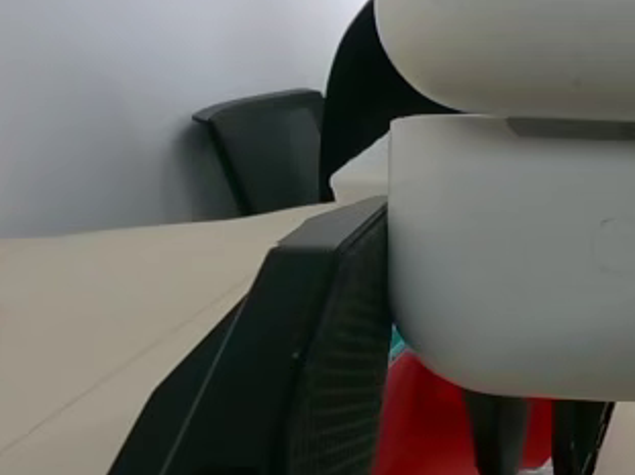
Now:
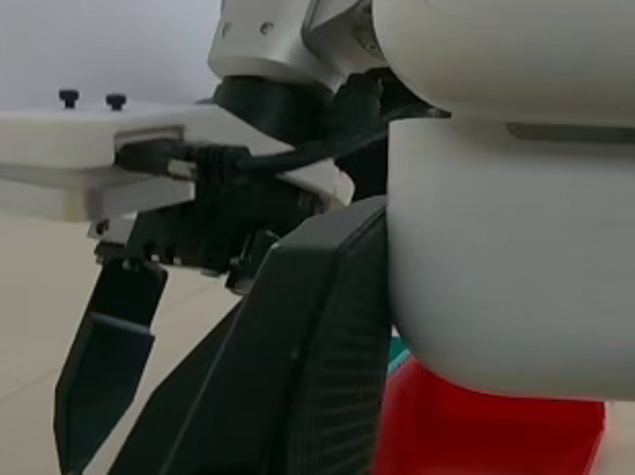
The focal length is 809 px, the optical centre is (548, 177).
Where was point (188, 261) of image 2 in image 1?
moved
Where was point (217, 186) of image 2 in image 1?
moved
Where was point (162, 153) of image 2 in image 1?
moved
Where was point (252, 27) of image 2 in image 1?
moved
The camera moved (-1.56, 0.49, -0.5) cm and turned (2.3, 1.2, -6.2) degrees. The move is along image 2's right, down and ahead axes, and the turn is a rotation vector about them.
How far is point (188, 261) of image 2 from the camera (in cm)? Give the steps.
Same point in image 1: it moved, so can't triangulate
Estimated depth ≈ 27.2 cm
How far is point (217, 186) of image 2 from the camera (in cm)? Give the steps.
Same point in image 1: it moved, so can't triangulate
Estimated depth ≈ 25.1 cm
